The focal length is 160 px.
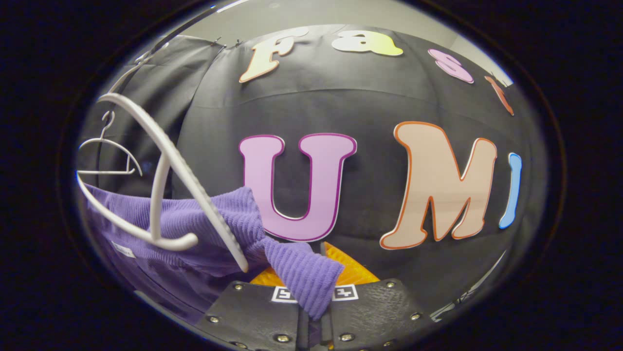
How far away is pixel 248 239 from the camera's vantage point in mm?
94

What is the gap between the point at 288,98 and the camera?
0.360m

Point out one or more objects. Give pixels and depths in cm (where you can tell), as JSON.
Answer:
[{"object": "purple garment", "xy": [204, 229], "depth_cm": 9.5}, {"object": "hanger", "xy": [176, 161]}]

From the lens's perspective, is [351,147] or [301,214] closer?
[351,147]

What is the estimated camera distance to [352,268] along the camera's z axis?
8.9 cm

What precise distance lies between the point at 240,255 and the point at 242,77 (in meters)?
0.636

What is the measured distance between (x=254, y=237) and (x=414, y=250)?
0.363 m

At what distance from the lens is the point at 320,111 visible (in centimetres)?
33.5

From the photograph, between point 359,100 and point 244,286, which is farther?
point 359,100

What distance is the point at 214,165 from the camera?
425mm

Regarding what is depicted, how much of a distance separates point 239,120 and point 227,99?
144 millimetres

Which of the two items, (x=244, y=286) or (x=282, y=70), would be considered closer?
(x=244, y=286)

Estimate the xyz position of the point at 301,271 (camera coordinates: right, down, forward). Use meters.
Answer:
(-0.006, 0.056, 0.070)

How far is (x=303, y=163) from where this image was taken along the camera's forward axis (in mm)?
357

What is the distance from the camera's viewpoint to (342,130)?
0.321 metres

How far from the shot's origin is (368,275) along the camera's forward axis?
0.261 ft

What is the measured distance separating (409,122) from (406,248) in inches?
12.33

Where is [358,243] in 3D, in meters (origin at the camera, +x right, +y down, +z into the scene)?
(0.106, 0.169, 0.321)
